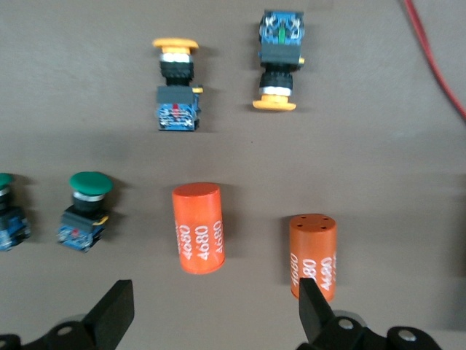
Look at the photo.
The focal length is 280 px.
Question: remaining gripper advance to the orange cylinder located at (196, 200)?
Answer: 0.093 m

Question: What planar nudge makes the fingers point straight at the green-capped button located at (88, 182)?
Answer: Left: 0.134 m, then up: 0.048 m

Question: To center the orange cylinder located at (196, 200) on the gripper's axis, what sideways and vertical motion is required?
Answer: Left: 0.024 m, then up: 0.034 m

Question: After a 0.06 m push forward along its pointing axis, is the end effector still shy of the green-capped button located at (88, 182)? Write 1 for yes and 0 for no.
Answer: 1

